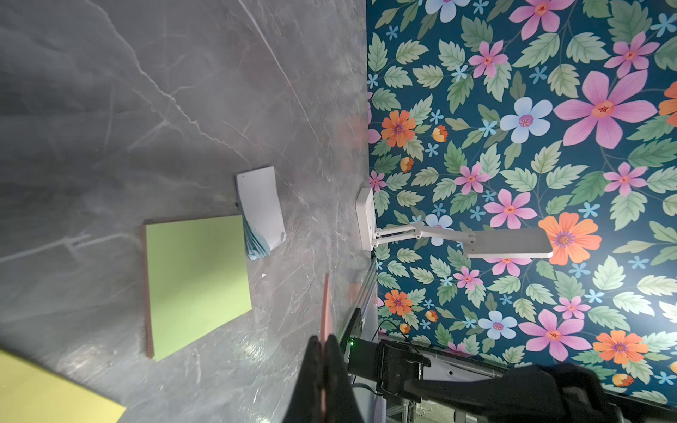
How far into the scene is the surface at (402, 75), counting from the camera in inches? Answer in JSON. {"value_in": 23.2}
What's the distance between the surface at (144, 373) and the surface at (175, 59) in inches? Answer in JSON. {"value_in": 7.1}
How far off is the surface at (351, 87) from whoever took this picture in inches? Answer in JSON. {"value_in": 18.0}
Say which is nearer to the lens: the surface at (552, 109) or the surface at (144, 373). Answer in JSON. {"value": "surface at (144, 373)"}
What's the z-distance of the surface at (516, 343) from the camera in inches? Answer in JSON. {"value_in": 26.3}
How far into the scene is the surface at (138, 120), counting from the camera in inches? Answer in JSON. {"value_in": 5.1}
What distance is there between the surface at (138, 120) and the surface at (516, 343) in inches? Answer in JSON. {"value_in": 36.4}
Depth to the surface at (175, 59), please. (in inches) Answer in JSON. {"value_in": 5.8}
